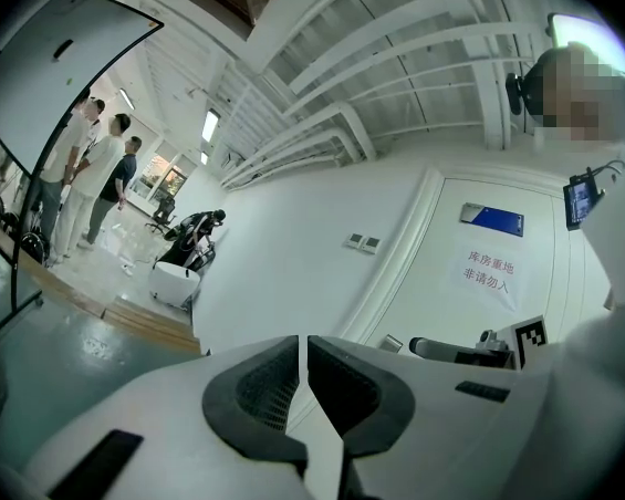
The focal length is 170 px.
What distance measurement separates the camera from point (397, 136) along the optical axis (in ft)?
3.91

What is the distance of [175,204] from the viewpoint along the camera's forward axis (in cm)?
342.1

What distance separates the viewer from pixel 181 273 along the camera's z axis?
6.420 ft

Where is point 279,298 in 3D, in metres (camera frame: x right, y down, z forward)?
(-0.218, 0.318, 1.060)

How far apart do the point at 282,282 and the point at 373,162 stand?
116.6 cm

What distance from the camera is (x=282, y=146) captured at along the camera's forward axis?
1723 mm

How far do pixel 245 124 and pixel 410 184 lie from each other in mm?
2368

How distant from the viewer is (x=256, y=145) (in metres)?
2.37

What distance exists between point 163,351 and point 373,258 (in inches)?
69.18

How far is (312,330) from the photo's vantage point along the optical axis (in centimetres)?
78.5

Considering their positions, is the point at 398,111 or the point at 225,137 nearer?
the point at 398,111

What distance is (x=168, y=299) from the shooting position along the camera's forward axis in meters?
1.83

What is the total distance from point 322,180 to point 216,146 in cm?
277.6

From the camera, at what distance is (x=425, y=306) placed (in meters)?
0.56

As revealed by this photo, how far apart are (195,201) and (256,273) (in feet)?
12.52

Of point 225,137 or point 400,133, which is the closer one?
point 400,133

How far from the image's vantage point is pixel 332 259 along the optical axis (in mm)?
962

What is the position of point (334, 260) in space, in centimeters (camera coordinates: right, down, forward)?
(12.7, 6.0, 95.0)

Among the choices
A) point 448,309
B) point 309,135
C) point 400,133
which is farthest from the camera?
point 309,135

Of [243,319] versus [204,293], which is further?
[204,293]

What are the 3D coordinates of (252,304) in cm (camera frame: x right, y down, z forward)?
(-45.8, 42.2, 120.0)

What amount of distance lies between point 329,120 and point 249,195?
95.44 inches

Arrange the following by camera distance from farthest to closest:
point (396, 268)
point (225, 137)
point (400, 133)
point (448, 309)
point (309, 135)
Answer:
point (225, 137) → point (309, 135) → point (400, 133) → point (396, 268) → point (448, 309)
